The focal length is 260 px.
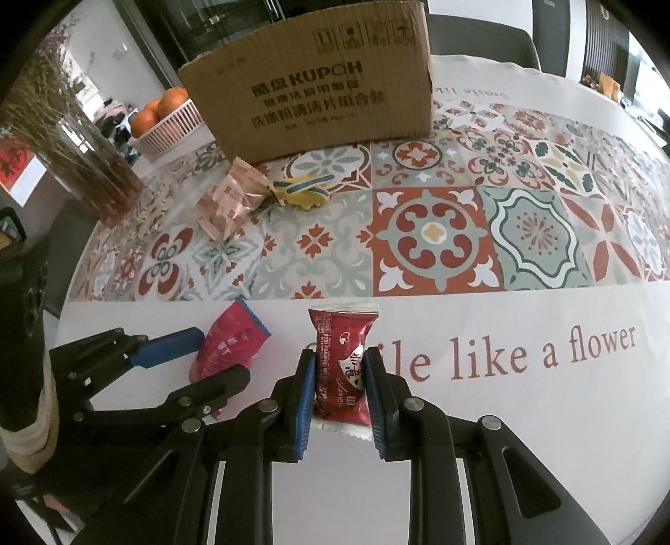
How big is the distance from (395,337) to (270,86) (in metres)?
0.237

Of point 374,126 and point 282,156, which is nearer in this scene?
point 374,126

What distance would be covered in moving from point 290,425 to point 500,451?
0.064 m

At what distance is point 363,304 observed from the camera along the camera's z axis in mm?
133

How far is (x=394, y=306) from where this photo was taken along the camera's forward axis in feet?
0.537

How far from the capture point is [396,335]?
0.156 meters

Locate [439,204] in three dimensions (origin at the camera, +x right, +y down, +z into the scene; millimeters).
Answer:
(81, -68, 190)

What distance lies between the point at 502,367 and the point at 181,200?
1.283ft

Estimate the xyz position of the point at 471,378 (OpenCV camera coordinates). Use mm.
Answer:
(79, 53, 133)

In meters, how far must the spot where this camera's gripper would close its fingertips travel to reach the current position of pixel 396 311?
0.053

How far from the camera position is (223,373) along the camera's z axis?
12.8cm

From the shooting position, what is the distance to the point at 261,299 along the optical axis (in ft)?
0.621

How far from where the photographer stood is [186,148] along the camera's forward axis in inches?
14.96

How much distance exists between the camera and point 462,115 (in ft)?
0.792

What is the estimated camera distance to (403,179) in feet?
0.685

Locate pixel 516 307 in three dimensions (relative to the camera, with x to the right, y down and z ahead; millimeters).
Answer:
(119, 12, 142)

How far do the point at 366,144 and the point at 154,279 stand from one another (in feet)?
0.905

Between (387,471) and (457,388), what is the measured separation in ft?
0.211

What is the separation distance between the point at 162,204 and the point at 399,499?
43.6cm

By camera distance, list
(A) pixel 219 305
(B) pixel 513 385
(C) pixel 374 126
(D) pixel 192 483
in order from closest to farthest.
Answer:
(D) pixel 192 483 < (B) pixel 513 385 < (A) pixel 219 305 < (C) pixel 374 126

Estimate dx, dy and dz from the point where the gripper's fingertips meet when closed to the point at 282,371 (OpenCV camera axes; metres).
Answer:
(-0.039, 0.018, 0.033)

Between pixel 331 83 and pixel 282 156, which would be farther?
pixel 282 156

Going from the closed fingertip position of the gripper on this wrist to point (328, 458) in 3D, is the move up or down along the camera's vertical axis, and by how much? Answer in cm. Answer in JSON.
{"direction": "down", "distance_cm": 6.6}

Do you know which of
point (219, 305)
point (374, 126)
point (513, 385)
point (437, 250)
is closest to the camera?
point (513, 385)

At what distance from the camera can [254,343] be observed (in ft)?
0.490

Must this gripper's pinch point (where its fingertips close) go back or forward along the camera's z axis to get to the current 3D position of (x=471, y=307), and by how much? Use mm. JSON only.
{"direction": "forward", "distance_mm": 22}

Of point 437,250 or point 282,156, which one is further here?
point 282,156
